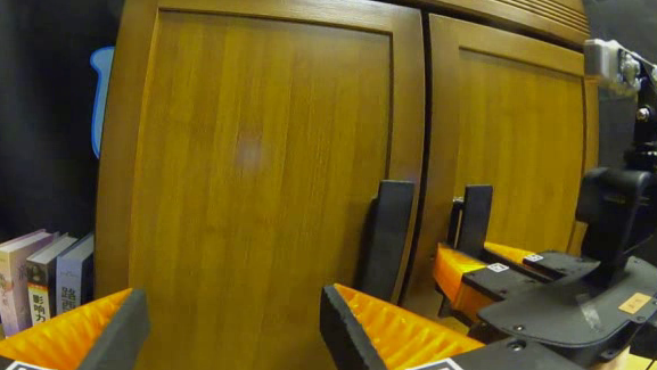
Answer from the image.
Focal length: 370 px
Are the camera and the point at column 235, row 106 separated by more than 40 centimetres? Write 1 for yes and 0 for no.
Answer: 0
Where along the depth axis is the point at column 214, row 169, counting from the camera?
Answer: 26.8 centimetres.
Tell me the distance from the viewpoint to the point at column 126, row 264.
Answer: 25.5 centimetres.
What's the camera-distance offset of the point at column 64, row 121 beyond the point at column 479, row 208?
Answer: 34.2 centimetres.
Which is at less depth: the point at column 77, row 76 or the point at column 99, row 237?
Answer: The point at column 99, row 237.
For the log: distance between the point at column 214, row 169 and the point at column 77, row 76?
Answer: 61.1 centimetres.
So how far is the point at column 126, row 264 from the point at column 235, row 106?
Answer: 17.0 centimetres.
